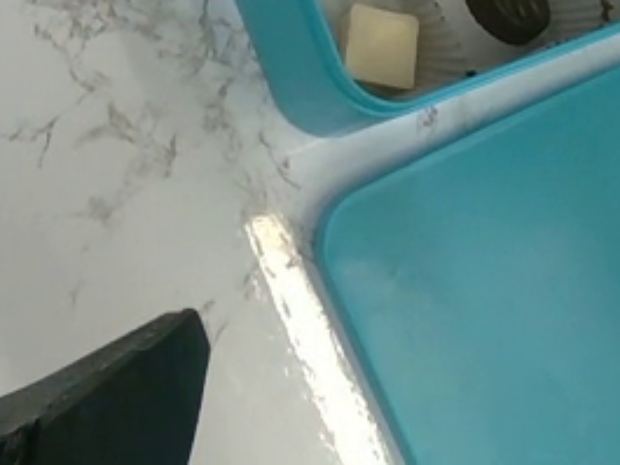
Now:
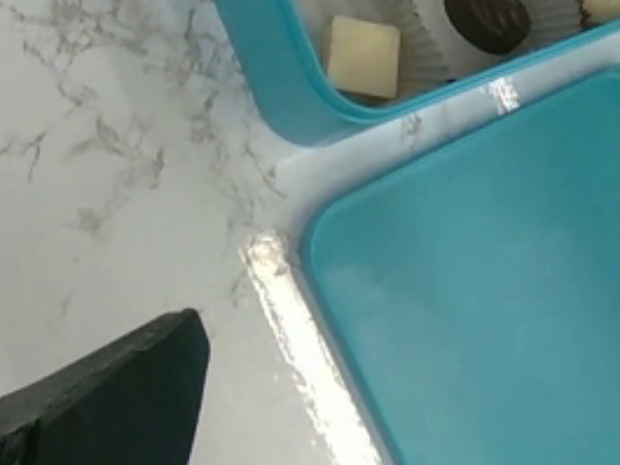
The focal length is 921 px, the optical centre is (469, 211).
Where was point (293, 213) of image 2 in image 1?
[307, 204]
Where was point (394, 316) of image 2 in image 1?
[406, 310]
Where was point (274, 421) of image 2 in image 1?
[284, 415]
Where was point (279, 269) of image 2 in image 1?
[291, 261]
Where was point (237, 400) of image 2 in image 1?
[247, 394]
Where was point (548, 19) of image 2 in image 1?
[569, 11]
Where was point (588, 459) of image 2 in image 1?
[597, 456]
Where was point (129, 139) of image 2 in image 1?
[142, 126]
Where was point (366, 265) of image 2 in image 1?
[379, 258]
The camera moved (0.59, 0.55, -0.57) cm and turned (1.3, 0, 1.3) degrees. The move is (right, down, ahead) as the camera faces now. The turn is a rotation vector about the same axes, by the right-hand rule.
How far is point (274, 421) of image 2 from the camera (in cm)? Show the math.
Match in image 1: (284, 415)
Lens distortion: small
Corrected for the turn = (284, 415) rotated by (-1.3, 0, -1.3) degrees = (288, 441)
Parallax in y = 441 - 421 = 20 px
Pixels from centre = 441 - 211 = 230 px
Depth = (focal length · move down - pixels from centre · move ahead) / parallax = (921 · 0.55 - 230 · (-0.57)) / 20 = (506.55 - (-131.1)) / 20 = 637.65 / 20 = 31.9 cm
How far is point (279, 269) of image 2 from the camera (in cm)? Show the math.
Match in image 1: (291, 261)
Lens distortion: small
Corrected for the turn = (291, 261) rotated by (-1.3, 0, -1.3) degrees = (292, 286)
Parallax in y = 286 - 269 = 17 px
Pixels from centre = 286 - 211 = 75 px
Depth = (focal length · move down - pixels from centre · move ahead) / parallax = (921 · 0.55 - 75 · (-0.57)) / 17 = (506.55 - (-42.75)) / 17 = 549.3 / 17 = 32.3 cm
